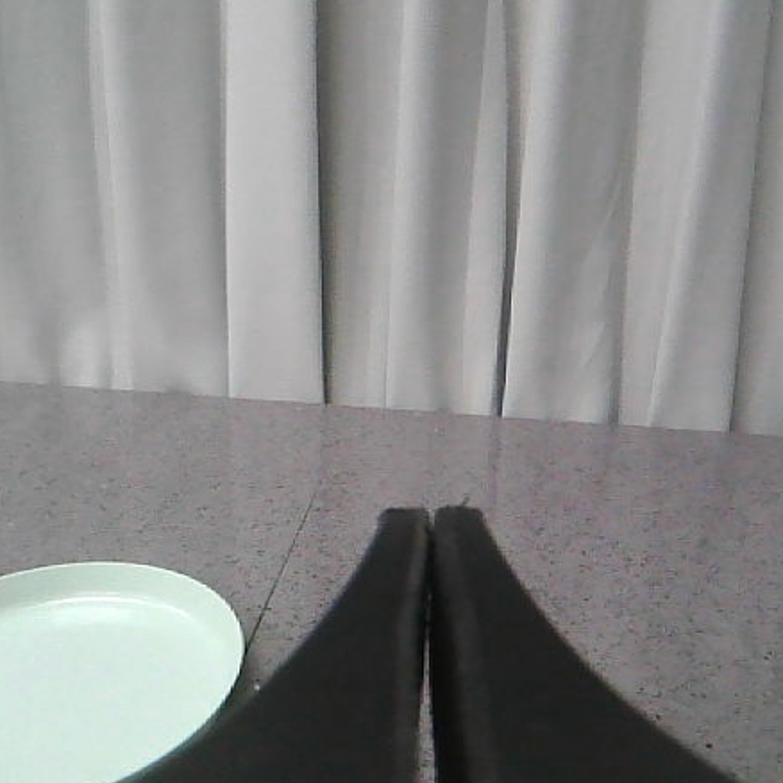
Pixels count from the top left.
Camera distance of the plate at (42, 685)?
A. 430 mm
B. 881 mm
A.
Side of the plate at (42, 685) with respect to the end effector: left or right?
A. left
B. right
A.
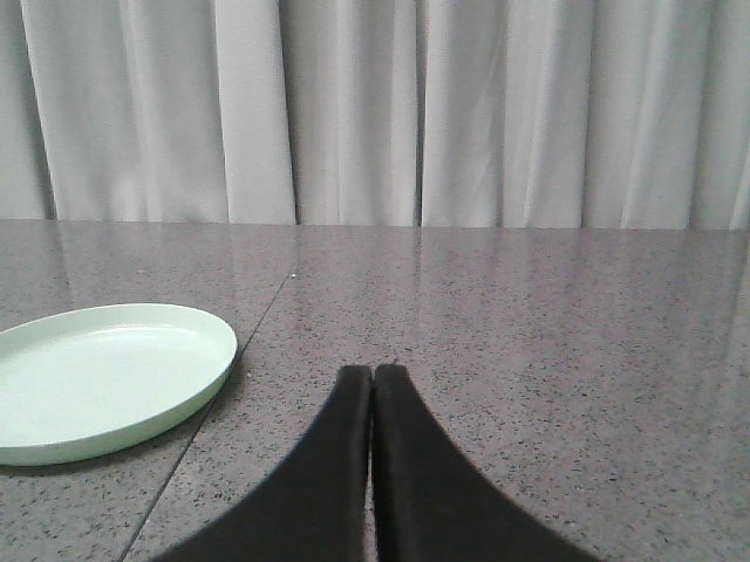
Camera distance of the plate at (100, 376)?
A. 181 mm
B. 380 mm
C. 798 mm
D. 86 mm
B.
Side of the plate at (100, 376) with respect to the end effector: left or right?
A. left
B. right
A.
